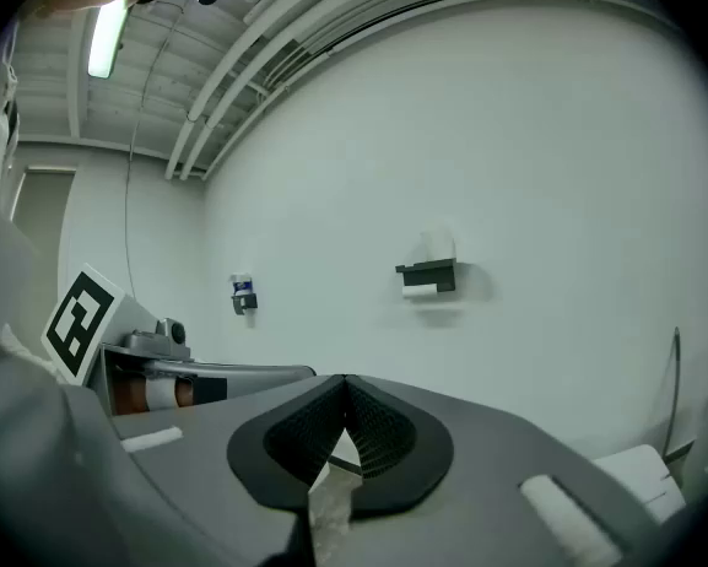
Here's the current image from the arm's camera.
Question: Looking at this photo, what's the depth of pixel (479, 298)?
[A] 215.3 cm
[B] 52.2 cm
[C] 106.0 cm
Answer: [B] 52.2 cm

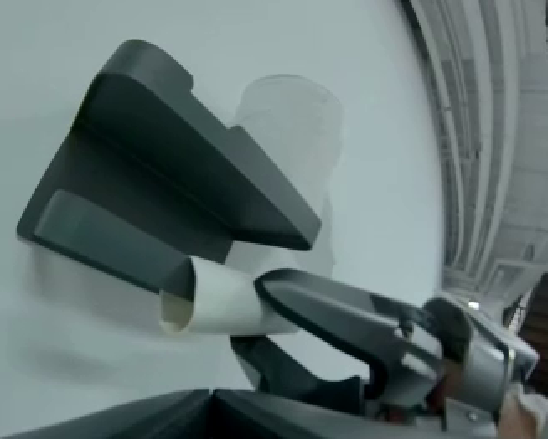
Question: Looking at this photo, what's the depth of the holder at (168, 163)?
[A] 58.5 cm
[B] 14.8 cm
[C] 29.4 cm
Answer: [B] 14.8 cm

